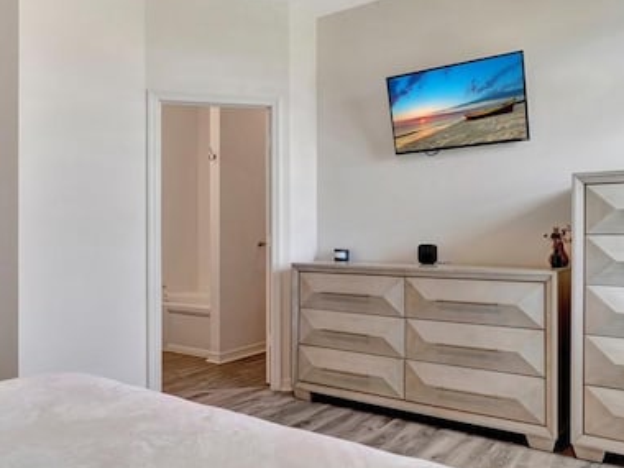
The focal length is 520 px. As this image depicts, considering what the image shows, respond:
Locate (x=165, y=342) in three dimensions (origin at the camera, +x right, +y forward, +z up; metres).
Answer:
(-1.40, 5.19, -1.05)

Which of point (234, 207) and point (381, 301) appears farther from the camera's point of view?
point (234, 207)

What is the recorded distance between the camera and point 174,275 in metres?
5.68

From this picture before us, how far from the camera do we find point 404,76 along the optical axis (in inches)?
132

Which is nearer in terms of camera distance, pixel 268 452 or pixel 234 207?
pixel 268 452

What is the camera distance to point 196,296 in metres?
5.47

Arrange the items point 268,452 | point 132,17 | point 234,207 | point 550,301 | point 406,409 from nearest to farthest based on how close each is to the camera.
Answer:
point 268,452
point 550,301
point 406,409
point 132,17
point 234,207

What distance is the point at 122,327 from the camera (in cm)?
345

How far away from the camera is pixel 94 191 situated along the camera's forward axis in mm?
3329

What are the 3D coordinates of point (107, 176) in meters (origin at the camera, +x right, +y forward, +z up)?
(-1.26, 3.39, 0.36)

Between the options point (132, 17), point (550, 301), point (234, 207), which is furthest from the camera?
point (234, 207)

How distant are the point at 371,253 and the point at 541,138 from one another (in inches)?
54.1

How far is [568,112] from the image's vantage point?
9.21ft

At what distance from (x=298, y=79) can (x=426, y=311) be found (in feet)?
6.51

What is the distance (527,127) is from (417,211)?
35.2 inches

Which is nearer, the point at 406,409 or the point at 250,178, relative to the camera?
the point at 406,409

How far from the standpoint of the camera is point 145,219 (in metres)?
3.55

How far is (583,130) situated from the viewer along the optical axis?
9.05 ft

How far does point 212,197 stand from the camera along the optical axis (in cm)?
469

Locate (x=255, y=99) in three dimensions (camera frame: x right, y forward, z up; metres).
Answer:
(-0.39, 3.71, 0.96)

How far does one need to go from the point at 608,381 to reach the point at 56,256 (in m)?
3.04

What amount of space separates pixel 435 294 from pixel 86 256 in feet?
6.92

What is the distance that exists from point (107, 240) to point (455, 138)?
228 cm
